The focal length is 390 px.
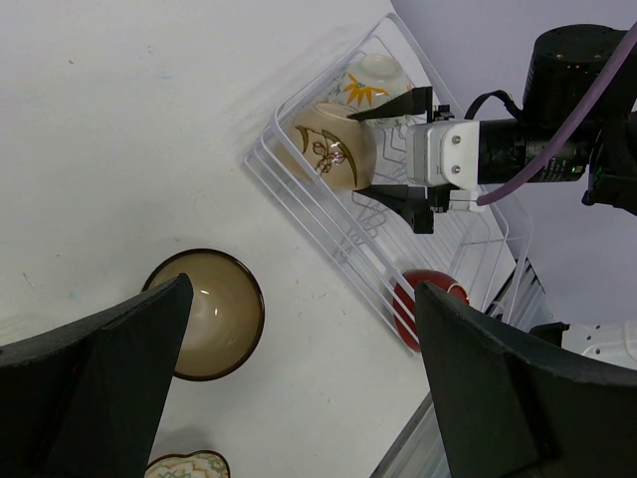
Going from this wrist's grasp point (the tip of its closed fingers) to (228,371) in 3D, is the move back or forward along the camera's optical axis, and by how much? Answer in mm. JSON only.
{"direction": "forward", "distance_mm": 186}

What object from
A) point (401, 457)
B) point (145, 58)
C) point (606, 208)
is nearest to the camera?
point (145, 58)

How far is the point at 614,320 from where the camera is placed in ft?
2.562

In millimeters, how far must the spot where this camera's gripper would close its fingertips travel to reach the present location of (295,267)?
324

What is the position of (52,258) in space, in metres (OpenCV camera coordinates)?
(-0.223, 0.014, 0.325)

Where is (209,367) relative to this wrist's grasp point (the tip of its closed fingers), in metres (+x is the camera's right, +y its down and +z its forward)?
(-0.089, 0.094, 0.193)

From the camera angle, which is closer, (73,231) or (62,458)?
(62,458)

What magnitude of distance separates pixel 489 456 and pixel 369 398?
1.449 feet

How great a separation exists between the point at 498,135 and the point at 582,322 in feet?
2.371

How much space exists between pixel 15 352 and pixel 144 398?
4.2 cm

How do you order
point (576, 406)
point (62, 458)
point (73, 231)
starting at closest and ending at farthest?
point (576, 406)
point (62, 458)
point (73, 231)

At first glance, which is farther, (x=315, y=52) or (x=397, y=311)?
(x=315, y=52)

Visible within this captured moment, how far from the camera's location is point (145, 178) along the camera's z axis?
1.270 ft

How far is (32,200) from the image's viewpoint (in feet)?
1.067

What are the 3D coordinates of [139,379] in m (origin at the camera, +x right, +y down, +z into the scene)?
(-0.050, 0.039, 0.108)

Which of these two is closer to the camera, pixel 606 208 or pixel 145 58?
pixel 145 58

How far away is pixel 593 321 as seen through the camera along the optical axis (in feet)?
2.656

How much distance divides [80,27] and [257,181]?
0.757ft

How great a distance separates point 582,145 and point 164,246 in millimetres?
376

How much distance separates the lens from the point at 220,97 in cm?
46.1

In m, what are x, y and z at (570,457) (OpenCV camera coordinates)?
(0.040, 0.034, 0.061)

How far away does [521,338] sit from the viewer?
0.090m

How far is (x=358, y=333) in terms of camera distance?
51.0cm

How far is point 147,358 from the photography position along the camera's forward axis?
0.370ft

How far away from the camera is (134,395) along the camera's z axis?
0.345 ft

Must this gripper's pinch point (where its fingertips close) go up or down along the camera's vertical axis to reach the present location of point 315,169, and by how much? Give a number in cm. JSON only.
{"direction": "up", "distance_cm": 8.9}

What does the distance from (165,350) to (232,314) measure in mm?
261
